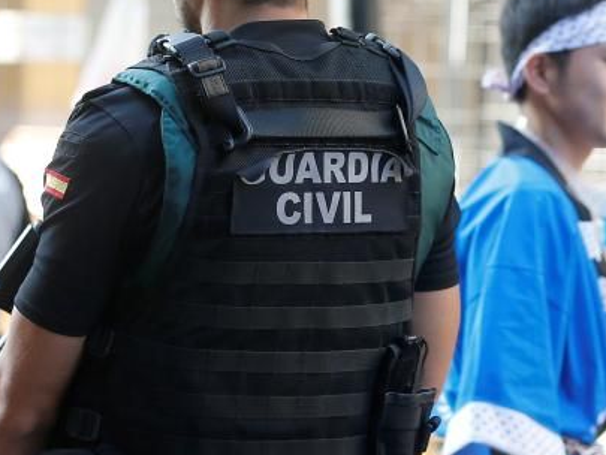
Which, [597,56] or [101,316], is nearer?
[101,316]

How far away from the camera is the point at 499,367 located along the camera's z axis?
8.04 m

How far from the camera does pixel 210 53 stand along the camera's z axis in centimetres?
597

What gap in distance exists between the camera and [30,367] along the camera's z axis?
5958 mm

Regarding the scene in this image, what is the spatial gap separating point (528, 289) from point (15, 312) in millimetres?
2208

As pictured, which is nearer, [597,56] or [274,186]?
[274,186]

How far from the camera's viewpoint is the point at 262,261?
6043mm

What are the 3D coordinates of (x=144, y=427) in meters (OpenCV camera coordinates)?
(-0.21, 0.26, 6.00)

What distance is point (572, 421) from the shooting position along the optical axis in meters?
8.29

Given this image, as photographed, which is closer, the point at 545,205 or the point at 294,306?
the point at 294,306

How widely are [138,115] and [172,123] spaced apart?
0.17ft

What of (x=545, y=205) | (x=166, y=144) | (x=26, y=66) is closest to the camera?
(x=166, y=144)

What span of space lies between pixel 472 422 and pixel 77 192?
231 centimetres

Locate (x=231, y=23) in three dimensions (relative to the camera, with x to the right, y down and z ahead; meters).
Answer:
(-0.10, -0.28, 6.26)

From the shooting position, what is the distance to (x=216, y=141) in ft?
19.4

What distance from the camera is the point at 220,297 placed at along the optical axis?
600 centimetres

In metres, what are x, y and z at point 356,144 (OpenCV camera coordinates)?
(0.07, -0.11, 6.22)

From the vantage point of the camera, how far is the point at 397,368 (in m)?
6.38

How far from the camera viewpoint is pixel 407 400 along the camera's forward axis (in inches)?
250

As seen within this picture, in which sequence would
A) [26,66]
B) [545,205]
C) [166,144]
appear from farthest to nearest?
[26,66] > [545,205] > [166,144]

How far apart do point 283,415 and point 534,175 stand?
2279 mm

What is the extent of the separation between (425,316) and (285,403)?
0.71 metres

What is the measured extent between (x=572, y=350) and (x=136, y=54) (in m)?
11.0
